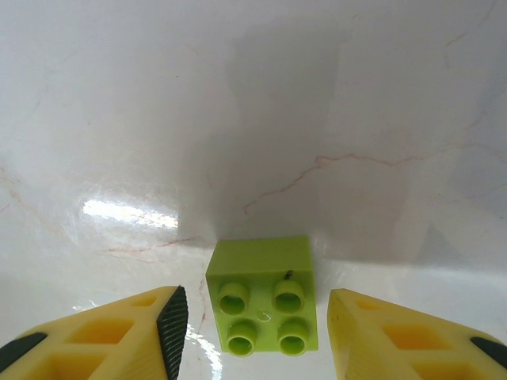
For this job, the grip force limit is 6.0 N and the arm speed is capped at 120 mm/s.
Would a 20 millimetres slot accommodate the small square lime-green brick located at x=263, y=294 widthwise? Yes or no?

no

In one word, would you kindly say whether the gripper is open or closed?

Open

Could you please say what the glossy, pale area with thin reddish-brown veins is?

It is a shiny surface with a marble-like pattern.

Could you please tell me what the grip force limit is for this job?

6.0 N

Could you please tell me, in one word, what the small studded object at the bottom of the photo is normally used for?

Building

